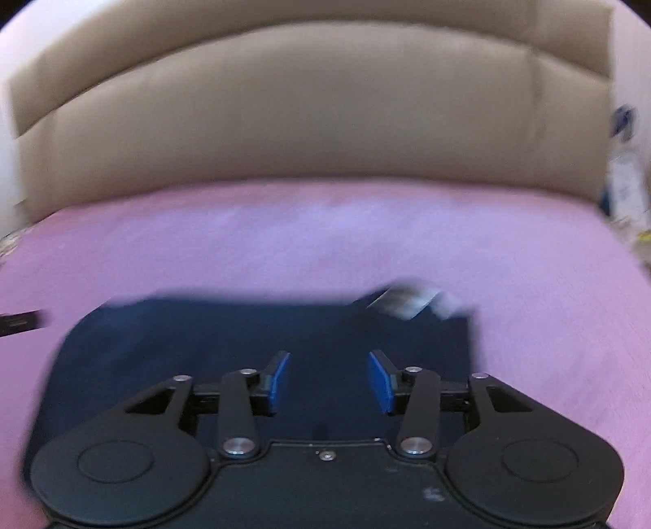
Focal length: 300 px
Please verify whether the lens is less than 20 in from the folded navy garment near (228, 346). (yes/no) Yes.
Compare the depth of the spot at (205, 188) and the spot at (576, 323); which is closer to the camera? The spot at (576, 323).
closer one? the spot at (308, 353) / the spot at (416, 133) The spot at (308, 353).
